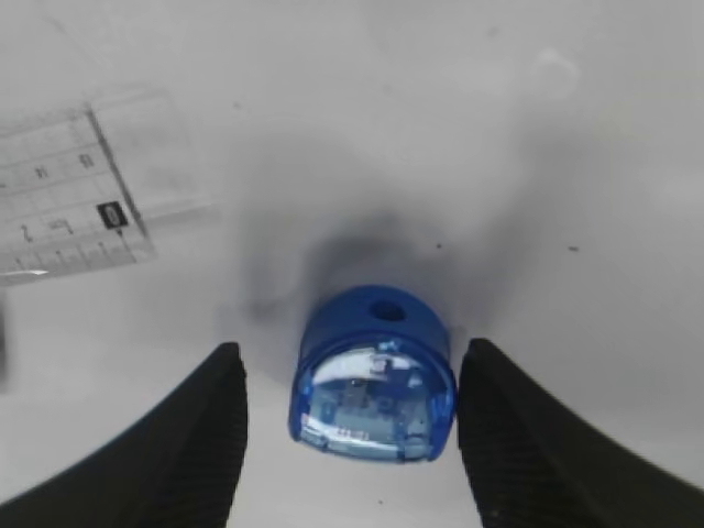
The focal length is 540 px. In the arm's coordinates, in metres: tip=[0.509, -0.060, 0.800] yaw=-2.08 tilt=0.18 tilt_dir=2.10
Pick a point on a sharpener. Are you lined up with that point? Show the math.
Sharpener: at (374, 377)
Where the gripper would land: (349, 358)
Error right in the picture ≈ 0.006 m
Error up in the picture ≈ 0.001 m
Picture right, in the arm's axes = (cos(yaw), sin(yaw)) = (cos(-2.08), sin(-2.08)) = (-0.487, -0.873)
Picture up, in the arm's axes = (-sin(yaw), cos(yaw)) = (0.873, -0.487)
Move = error right × picture right + error up × picture up = 0.006 × (-0.487, -0.873) + 0.001 × (0.873, -0.487) = (-0.002, -0.006) m
Target = tip + move = (0.509, -0.060) + (-0.002, -0.006) = (0.507, -0.066) m
Distance to move = √((-0.002)² + (-0.006)²) = 0.006 m
Lined up (within 0.02 m)? 0.006 < 0.02, so yes
